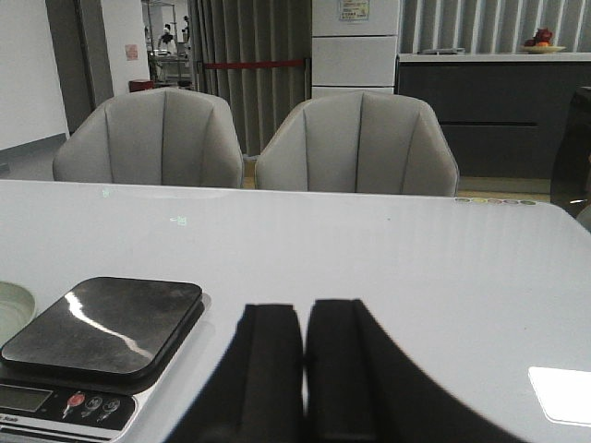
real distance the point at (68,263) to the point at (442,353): 48.9 cm
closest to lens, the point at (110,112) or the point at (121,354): the point at (121,354)
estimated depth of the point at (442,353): 43.5 cm
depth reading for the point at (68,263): 62.3 cm
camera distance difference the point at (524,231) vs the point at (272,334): 60.8 cm
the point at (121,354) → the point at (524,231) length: 61.0 cm
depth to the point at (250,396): 8.2 cm
